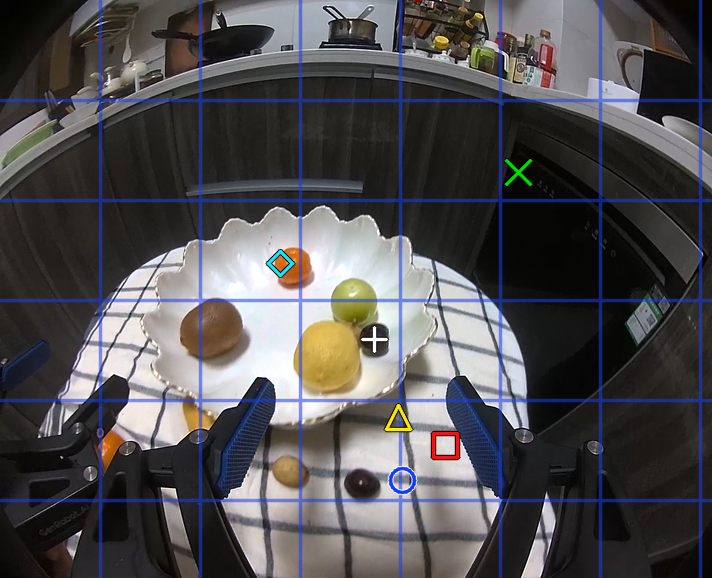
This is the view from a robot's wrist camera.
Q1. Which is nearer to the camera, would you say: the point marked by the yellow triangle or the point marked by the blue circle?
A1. point marked by the blue circle

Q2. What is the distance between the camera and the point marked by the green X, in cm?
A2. 57.3

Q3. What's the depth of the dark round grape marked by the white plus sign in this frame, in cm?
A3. 25.0

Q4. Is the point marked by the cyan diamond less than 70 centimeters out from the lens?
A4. Yep.

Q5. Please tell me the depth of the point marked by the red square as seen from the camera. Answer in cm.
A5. 21.5

